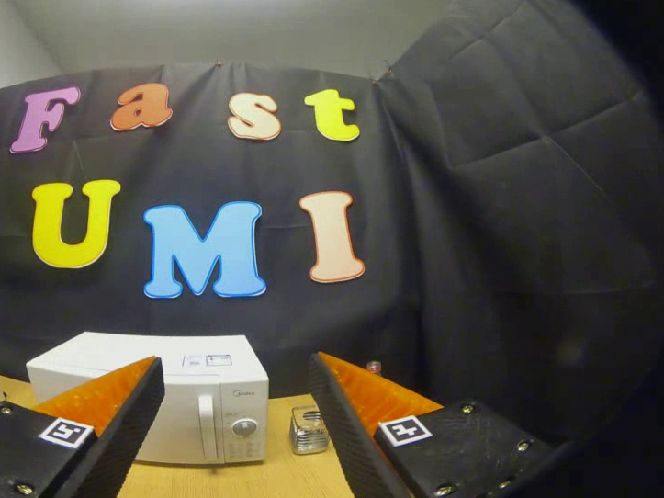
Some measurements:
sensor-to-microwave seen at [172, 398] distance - 33.1 cm
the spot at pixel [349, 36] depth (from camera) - 167.3 cm
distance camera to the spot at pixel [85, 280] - 61.5 cm
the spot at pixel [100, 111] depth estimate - 68.0 cm
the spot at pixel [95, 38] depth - 112.8 cm
